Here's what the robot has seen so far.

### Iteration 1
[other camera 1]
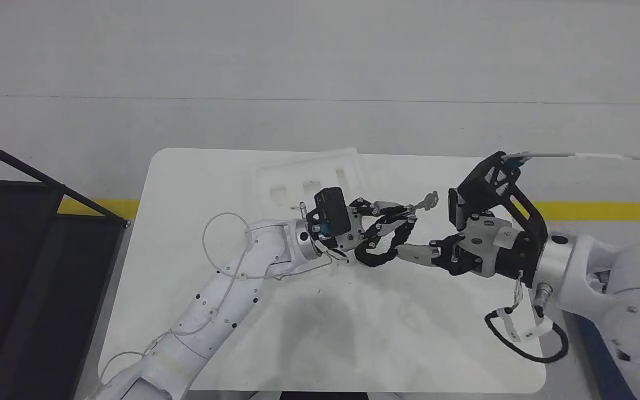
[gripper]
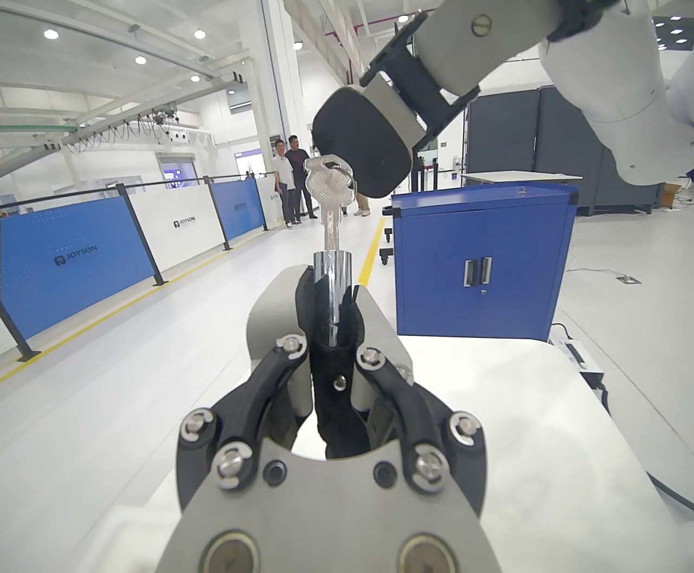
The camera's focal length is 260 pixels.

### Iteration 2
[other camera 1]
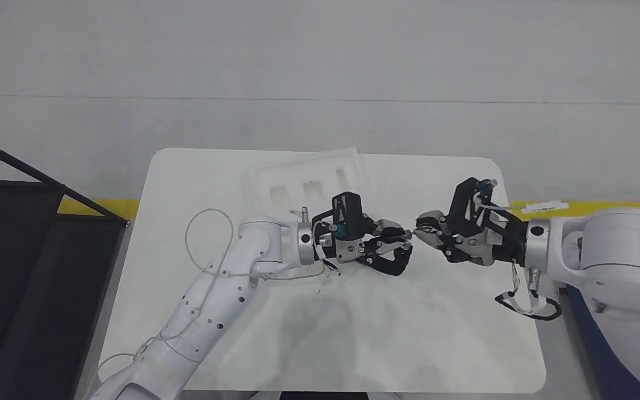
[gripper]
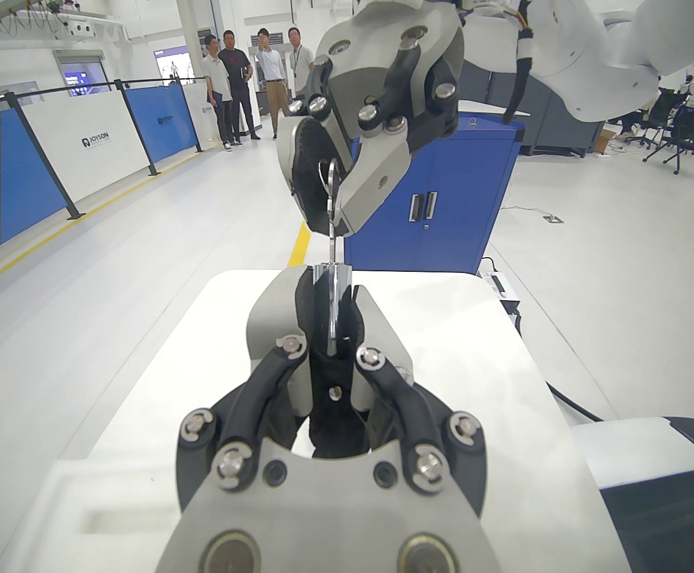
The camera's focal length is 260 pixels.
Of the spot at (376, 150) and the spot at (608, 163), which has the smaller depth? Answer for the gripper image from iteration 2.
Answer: spot at (376, 150)
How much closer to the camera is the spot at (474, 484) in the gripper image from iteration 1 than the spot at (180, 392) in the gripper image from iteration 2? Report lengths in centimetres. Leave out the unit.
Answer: 31.0
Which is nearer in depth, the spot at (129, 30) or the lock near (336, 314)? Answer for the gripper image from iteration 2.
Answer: lock near (336, 314)
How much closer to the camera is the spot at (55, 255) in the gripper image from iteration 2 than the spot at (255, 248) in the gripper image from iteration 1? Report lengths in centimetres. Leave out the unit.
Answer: 220.9
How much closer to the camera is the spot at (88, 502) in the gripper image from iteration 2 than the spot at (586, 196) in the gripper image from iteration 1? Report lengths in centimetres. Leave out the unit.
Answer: 292.5
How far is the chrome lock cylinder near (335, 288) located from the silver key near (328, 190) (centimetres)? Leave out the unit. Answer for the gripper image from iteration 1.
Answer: 5.1
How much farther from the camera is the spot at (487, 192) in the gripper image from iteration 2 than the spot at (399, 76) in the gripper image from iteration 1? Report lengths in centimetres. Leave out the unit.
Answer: 84.9
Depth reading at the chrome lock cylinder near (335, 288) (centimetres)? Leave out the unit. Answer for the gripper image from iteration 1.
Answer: 11.9
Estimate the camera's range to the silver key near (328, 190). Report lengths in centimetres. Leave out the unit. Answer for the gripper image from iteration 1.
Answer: 13.1
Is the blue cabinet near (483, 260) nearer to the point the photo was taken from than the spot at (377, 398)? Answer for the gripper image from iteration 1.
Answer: Nope
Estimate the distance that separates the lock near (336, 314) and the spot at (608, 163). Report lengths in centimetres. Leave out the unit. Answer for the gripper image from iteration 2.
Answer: 537.4
